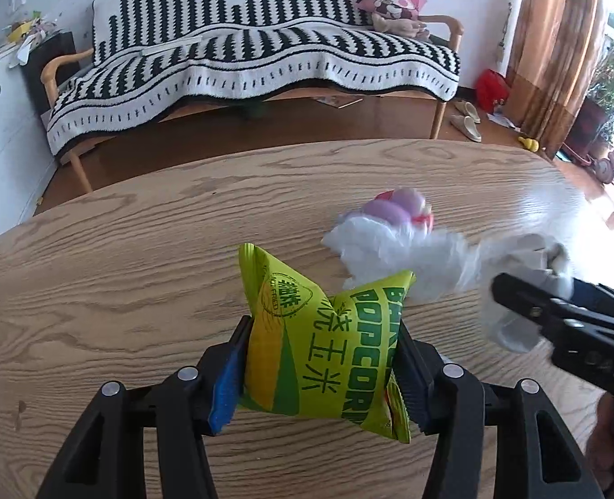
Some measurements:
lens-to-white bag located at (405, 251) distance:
18 cm
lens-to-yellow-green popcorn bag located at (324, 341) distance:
9 cm
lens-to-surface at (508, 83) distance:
147 cm
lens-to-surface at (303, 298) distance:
9 cm
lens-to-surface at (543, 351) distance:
17 cm
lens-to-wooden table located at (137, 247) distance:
24 cm
